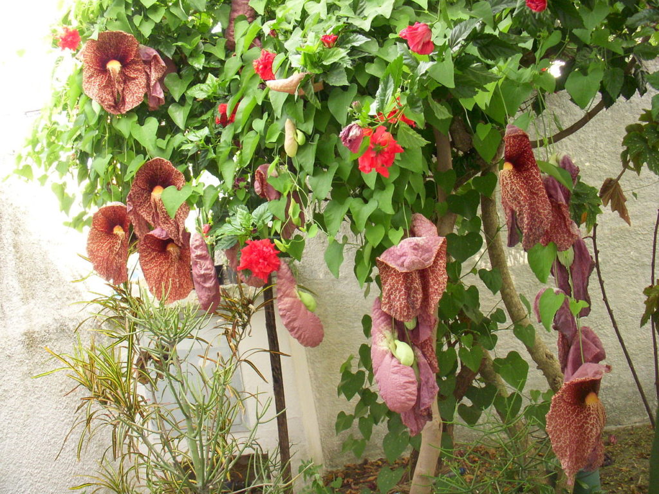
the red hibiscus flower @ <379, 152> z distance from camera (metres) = 1.6
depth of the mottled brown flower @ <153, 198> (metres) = 1.9
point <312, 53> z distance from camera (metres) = 1.6
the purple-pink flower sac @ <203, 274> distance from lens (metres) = 1.9
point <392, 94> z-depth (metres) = 1.6
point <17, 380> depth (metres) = 2.2
